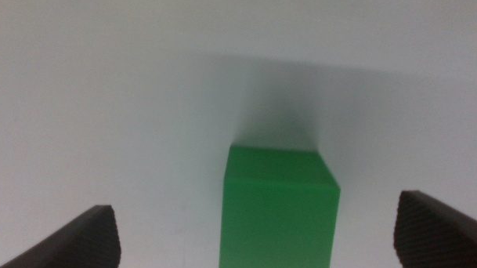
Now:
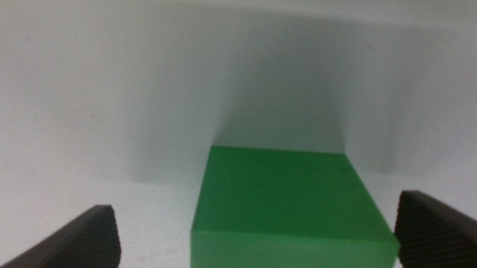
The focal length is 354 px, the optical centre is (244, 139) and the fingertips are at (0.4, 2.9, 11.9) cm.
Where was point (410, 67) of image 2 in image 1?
[356, 94]
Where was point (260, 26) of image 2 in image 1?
[261, 69]
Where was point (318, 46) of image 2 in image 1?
[298, 82]
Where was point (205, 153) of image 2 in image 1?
[226, 150]
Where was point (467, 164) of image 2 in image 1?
[400, 161]
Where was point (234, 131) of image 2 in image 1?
[246, 137]
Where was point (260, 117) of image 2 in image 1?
[262, 127]
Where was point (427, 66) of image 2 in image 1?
[367, 94]
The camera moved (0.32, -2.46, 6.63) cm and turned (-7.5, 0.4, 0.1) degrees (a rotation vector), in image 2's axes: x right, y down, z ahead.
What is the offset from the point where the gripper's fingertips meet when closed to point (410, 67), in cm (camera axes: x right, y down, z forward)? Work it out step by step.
Same point in image 1: (356, 94)
Lens distortion: small
Without the rotation = (356, 94) rotated by (7.5, -0.4, -0.1) degrees = (356, 46)
Disparity in x = 356 − 410 = -54 px
Pixels from centre = 356 − 244 = 112 px
Depth = (focal length × move right − pixels from centre × move ahead) ÷ disparity = (354 × 0.32 − 112 × 6.63) ÷ (-54) = (113.28 − 742.56) ÷ (-54) = -629.28 ÷ (-54) = 11.7 cm
Right of the camera = (x − centre x) × depth ÷ focal length = (410 − 244) × 11.7 ÷ 354 = 5.5 cm
Down from the camera = (y − centre y) × depth ÷ focal length = (67 − 139) × 11.7 ÷ 354 = -2.4 cm
Offset = (right, down, depth) − fingertips = (5.5, -2.4, 11.7) − (0.4, 2.9, 11.9) = (5.1, -5.3, -0.2) cm
Is that point where the fingertips would close? no
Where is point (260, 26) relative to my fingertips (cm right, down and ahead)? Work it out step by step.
Same point in image 1: (261, 69)
Lens distortion: small
Without the rotation = (261, 69) rotated by (7.5, -0.4, -0.1) degrees = (259, 19)
Disparity in y = 19 − 26 = -7 px, too small to triangulate
Depth ≈ 11.6 cm
Right of the camera = (x − centre x) × depth ÷ focal length = (260 − 244) × 11.6 ÷ 354 = 0.5 cm
Down from the camera = (y − centre y) × depth ÷ focal length = (26 − 139) × 11.6 ÷ 354 = -3.7 cm
Offset = (right, down, depth) − fingertips = (0.5, -3.7, 11.6) − (0.4, 2.9, 11.9) = (0.1, -6.6, -0.3) cm
Is that point where the fingertips would close? no
